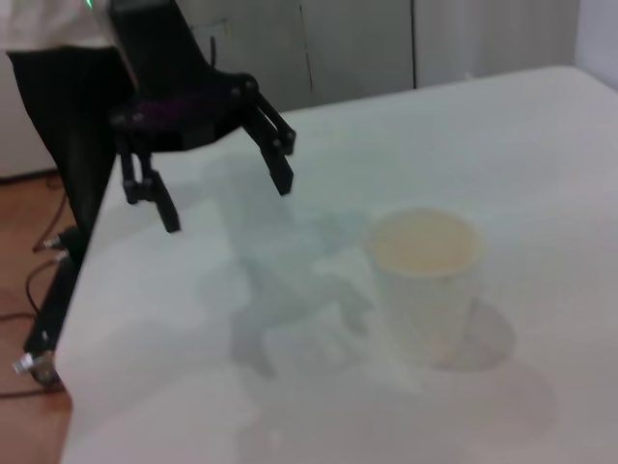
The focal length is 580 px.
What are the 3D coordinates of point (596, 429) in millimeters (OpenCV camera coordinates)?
(161, 113, 340)

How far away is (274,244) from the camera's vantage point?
0.516 metres

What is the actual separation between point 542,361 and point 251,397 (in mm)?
191

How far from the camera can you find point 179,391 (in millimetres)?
391

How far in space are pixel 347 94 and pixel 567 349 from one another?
4.692ft

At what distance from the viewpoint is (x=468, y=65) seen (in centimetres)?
125.1

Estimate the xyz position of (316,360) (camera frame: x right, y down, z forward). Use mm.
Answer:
(0, 87, 402)

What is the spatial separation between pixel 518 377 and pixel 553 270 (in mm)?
116

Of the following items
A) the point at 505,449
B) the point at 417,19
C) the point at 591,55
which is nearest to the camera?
the point at 505,449

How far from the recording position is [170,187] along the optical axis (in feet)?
2.021

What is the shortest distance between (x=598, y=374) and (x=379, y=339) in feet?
0.456

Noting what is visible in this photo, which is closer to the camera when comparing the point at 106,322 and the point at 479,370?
the point at 479,370

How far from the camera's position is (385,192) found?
56.8 cm

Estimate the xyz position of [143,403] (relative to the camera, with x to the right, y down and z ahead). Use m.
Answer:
(-0.113, 0.111, 0.386)

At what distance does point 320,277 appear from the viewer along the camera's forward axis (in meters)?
0.473

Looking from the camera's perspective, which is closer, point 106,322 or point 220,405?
point 220,405

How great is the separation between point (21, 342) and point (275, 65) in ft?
3.377

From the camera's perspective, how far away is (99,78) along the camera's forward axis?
1.125 meters

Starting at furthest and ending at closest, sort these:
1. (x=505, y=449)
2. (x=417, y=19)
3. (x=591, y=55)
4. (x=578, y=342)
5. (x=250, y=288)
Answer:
(x=417, y=19), (x=591, y=55), (x=250, y=288), (x=578, y=342), (x=505, y=449)

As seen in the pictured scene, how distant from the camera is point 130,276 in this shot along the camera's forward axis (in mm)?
498

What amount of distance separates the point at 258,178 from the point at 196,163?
8.5 cm

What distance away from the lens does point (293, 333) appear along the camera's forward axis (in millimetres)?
425

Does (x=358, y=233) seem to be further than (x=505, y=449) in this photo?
Yes
